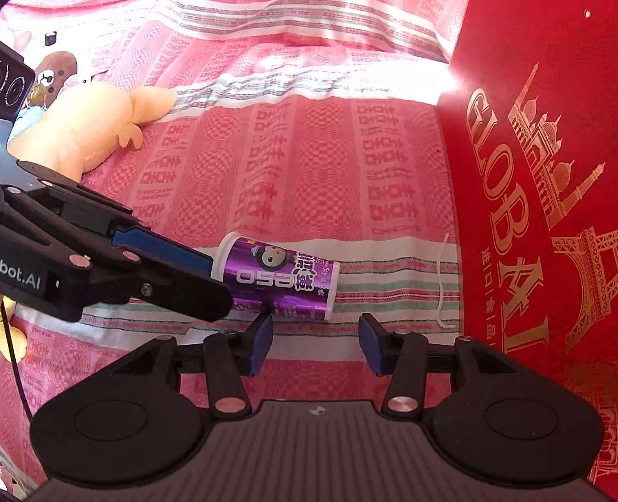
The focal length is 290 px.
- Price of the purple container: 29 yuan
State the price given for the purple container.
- The purple container is priced at 29 yuan.
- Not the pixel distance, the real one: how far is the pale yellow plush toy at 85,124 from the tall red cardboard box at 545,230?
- 375 mm
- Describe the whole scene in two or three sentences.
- A pink cloth with white and green striped bands is spread out beneath several objects, including a purple container on its side and a red box decorated with gold landmarks. Soft toys lie at the upper left. Black gripper parts reach in from the bottom, and another black robotic device comes in from the left.
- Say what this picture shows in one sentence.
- A black robot gripper is over a pink-and-white woven cloth, near a purple cylindrical container lying on its side and a tall red box.
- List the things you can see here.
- A purple cylindrical container, a red box with gold printing, plush toys, a patterned cloth, a white string and black robot parts.
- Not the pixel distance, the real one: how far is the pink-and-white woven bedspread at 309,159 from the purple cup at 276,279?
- 144 mm
